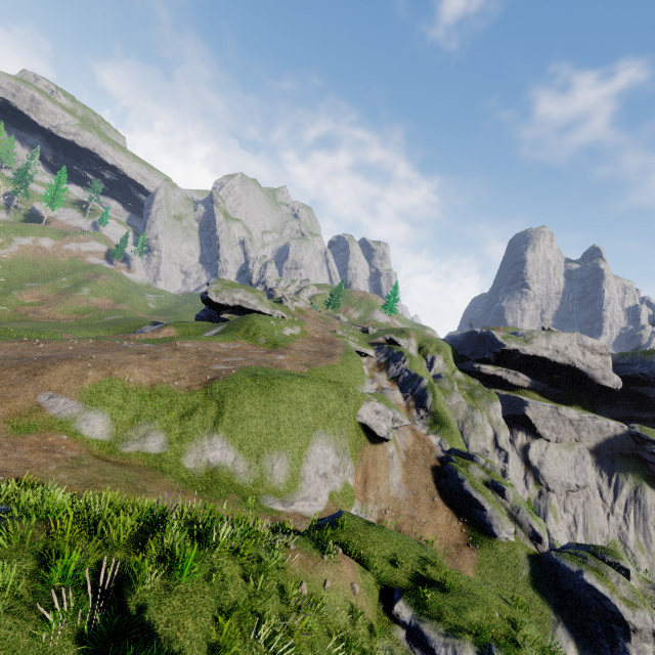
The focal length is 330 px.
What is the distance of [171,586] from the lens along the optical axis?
702 cm

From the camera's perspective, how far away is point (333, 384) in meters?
25.7

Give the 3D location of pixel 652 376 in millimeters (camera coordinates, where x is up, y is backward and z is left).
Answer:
(-7886, -53125, -52710)

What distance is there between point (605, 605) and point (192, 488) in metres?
23.9

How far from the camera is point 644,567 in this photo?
143 ft

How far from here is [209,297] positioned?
48500 millimetres

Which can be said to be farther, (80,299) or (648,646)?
(80,299)

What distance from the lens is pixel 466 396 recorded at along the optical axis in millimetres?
50594

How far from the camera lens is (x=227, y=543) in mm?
8828

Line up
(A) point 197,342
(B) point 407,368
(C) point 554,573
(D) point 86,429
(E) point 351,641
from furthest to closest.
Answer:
(B) point 407,368
(A) point 197,342
(C) point 554,573
(D) point 86,429
(E) point 351,641

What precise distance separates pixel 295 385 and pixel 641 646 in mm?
23714

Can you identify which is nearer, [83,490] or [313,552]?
[313,552]

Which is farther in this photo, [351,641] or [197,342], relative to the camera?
[197,342]

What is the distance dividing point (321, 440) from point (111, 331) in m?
50.5

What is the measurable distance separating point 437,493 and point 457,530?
2.96 metres

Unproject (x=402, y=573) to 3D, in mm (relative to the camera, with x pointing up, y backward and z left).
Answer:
(-9330, -12414, -2851)

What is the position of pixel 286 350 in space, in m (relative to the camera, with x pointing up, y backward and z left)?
(-2.48, -35.25, 4.46)

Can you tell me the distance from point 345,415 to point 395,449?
612 cm

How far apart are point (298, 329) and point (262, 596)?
39033 millimetres

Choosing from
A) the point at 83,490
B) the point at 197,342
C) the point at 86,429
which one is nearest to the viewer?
the point at 83,490

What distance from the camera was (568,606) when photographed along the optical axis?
1973 cm

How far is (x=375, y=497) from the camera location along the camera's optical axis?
78.2 ft

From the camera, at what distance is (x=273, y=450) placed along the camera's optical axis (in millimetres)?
21000
